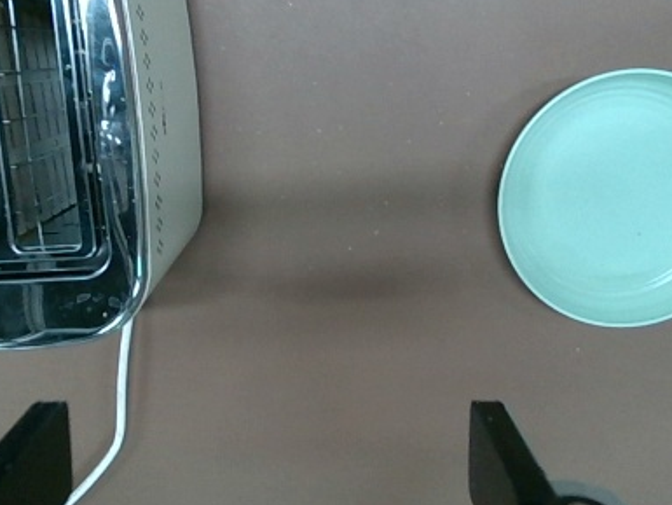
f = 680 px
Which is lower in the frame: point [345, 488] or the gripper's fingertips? In the frame, point [345, 488] appears lower than the gripper's fingertips.
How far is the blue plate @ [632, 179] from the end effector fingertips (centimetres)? Roughly 44.2 centimetres.
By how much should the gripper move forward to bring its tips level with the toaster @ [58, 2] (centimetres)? Approximately 17.9 centimetres.
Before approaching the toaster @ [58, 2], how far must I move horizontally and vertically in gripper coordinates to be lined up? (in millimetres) Go 116 millimetres left and 124 millimetres up.
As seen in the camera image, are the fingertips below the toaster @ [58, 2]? Yes.
